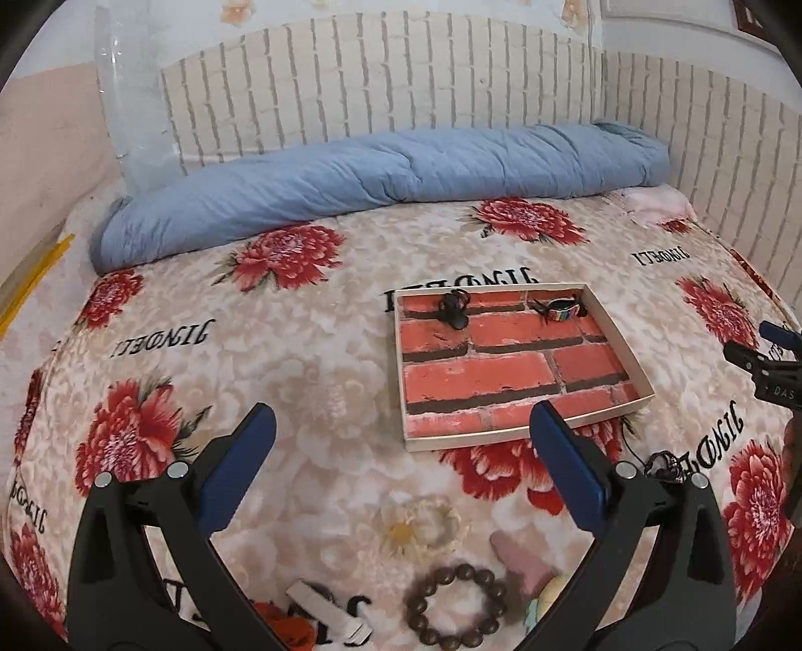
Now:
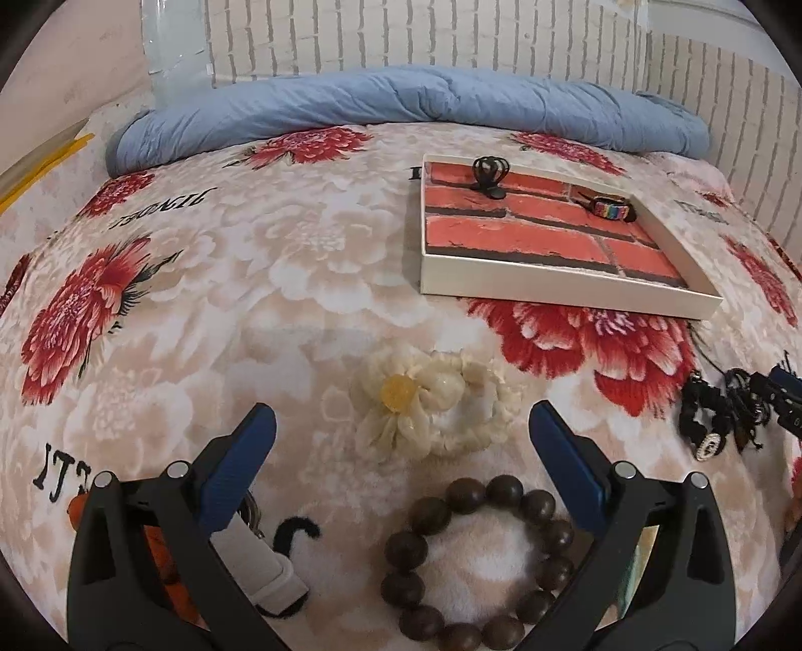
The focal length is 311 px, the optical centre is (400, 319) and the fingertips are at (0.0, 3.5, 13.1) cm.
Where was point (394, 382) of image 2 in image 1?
[398, 528]
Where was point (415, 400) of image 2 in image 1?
[411, 536]
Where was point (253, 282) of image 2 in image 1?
[287, 448]
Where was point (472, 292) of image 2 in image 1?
[442, 448]
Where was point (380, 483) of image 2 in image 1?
[399, 573]
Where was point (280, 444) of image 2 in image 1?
[338, 561]
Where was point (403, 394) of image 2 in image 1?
[404, 534]
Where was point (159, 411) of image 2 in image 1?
[250, 549]
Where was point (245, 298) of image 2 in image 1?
[286, 463]
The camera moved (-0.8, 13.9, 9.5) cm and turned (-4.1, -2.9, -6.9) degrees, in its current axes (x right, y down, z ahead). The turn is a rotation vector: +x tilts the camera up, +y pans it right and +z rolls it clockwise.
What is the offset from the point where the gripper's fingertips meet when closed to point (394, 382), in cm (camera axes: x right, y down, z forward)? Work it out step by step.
Match in image 1: (398, 528)
Lens distortion: too large to triangulate
Depth by eye ≈ 15.4 cm
Right of the camera = (x - centre x) * depth / focal length = (394 - 400) * 15.4 / 311 = -0.3 cm
Down from the camera = (y - centre y) * depth / focal length = (382 - 319) * 15.4 / 311 = 3.1 cm
From the fingertips = (right, down, depth) - fingertips = (-0.3, 3.1, 15.4) - (0.0, 3.5, 13.1) = (-0.3, -0.4, 2.3) cm
Between the fingers? no
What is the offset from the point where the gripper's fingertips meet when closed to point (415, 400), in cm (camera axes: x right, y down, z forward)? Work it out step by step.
Match in image 1: (411, 536)
Lens distortion: too large to triangulate
Depth by eye ≈ 14.5 cm
Right of the camera = (x - centre x) * depth / focal length = (415 - 400) * 14.5 / 311 = 0.7 cm
Down from the camera = (y - centre y) * depth / focal length = (400 - 319) * 14.5 / 311 = 3.8 cm
From the fingertips = (right, down, depth) - fingertips = (0.7, 3.8, 14.5) - (0.0, 3.5, 13.1) = (0.7, 0.3, 1.4) cm
Between the fingers? maybe
